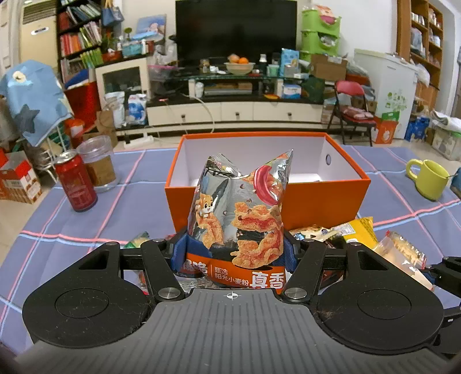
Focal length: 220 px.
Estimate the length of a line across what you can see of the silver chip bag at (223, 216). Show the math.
Actual size ≈ 5.5 cm
Edges: (189, 214), (281, 220)
Size in the image = sqrt((281 - 189)^2 + (220 - 214)^2) = 92 px
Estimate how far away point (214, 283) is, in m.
0.113
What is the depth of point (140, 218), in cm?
34.7
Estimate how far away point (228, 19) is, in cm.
137.7
